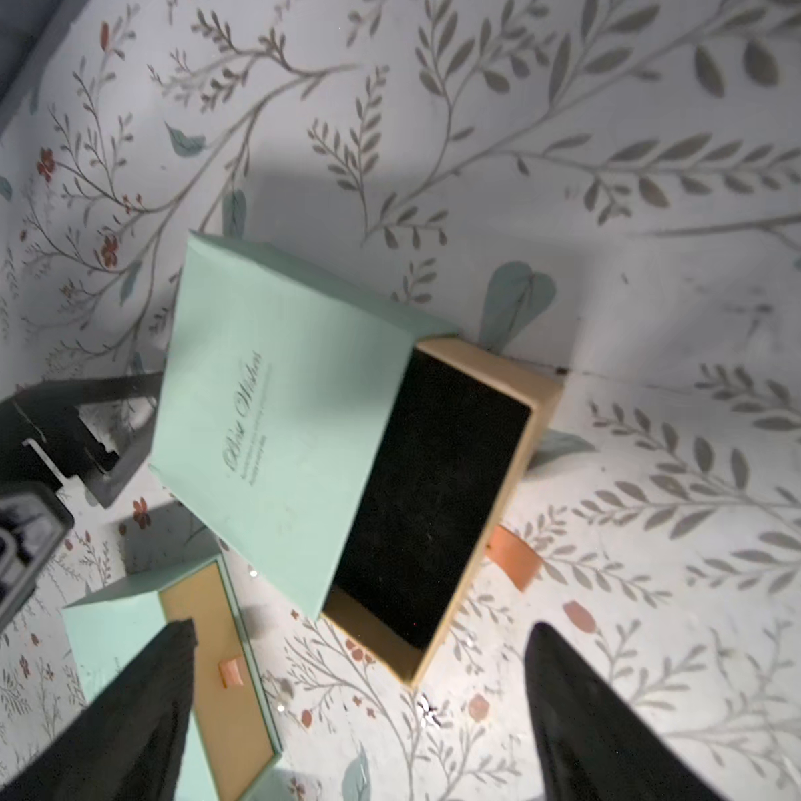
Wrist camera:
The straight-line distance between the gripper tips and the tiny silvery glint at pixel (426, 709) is 3.6 inches.
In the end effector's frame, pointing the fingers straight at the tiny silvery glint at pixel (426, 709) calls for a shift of 0.9 inches right and 3.2 inches down.
